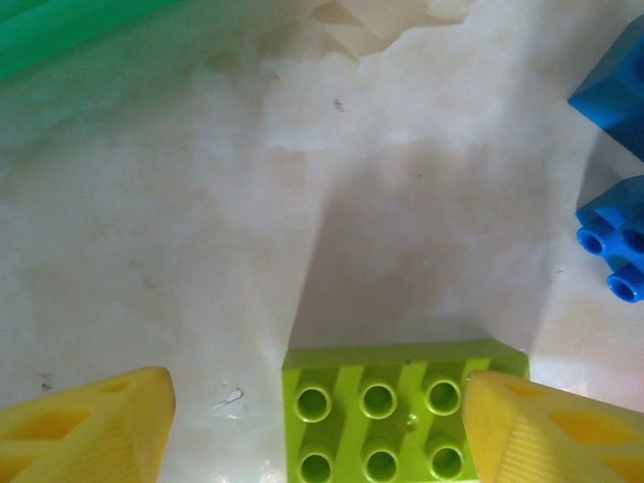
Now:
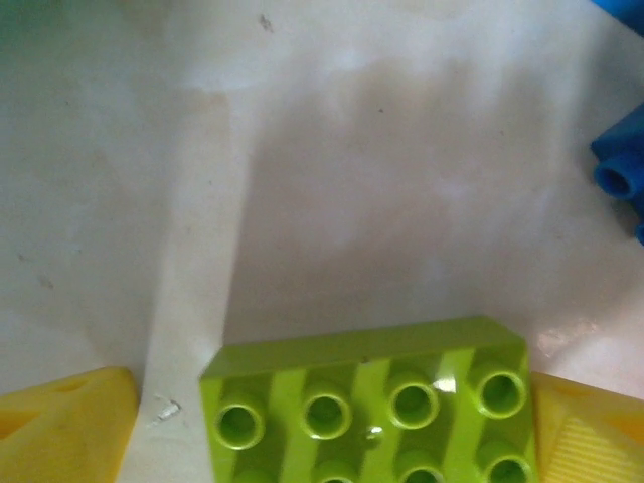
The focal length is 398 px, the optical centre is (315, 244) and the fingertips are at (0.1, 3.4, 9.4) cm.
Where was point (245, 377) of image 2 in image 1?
[318, 369]
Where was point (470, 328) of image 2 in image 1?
[485, 345]
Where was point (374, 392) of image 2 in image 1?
[413, 387]
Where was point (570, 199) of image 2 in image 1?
[558, 253]
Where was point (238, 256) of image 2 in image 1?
[305, 278]
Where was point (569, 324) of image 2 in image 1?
[554, 349]
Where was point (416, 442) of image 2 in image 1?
[443, 427]
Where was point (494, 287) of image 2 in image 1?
[498, 315]
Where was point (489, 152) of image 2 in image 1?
[499, 212]
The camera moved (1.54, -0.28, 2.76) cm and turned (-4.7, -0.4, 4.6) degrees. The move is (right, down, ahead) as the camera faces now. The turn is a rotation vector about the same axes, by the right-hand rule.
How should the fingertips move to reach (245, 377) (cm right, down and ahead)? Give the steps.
Same point in image 1: (318, 369)
Lens distortion: small
Corrected for the turn = (318, 369) rotated by (4.7, 0.4, -4.6) degrees = (329, 333)
Disparity in x = 329 - 245 = 84 px
Pixels from centre = 329 - 315 = 14 px
Depth = (focal length * move right - pixels from centre * move ahead) / disparity = (398 * 1.54 - 14 * 2.76) / 84 = (612.92 - 38.64) / 84 = 574.28 / 84 = 6.8 cm
Right of the camera = (x - centre x) * depth / focal length = (245 - 315) * 6.8 / 398 = -1.2 cm
Down from the camera = (y - centre y) * depth / focal length = (377 - 244) * 6.8 / 398 = 2.3 cm
From the fingertips = (right, down, depth) - fingertips = (-1.2, 2.3, 6.8) - (0.1, 3.4, 9.4) = (-1.3, -1.1, -2.6) cm
Would the fingertips close on that exact spot? no
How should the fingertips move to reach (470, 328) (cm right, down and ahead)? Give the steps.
Same point in image 1: (485, 345)
Lens distortion: small
Corrected for the turn = (485, 345) rotated by (4.7, 0.4, -4.6) degrees = (492, 297)
Disparity in y = 297 - 328 = -31 px
Pixels from centre = 297 - 244 = 53 px
Depth = (focal length * move down - pixels from centre * move ahead) / disparity = (398 * (-0.28) - 53 * 2.76) / (-31) = (-111.44 - 146.28) / (-31) = -257.72 / (-31) = 8.3 cm
Right of the camera = (x - centre x) * depth / focal length = (470 - 315) * 8.3 / 398 = 3.2 cm
Down from the camera = (y - centre y) * depth / focal length = (328 - 244) * 8.3 / 398 = 1.8 cm
From the fingertips = (right, down, depth) - fingertips = (3.2, 1.8, 8.3) - (0.1, 3.4, 9.4) = (3.1, -1.6, -1.1) cm
Would the fingertips close on that exact spot? no
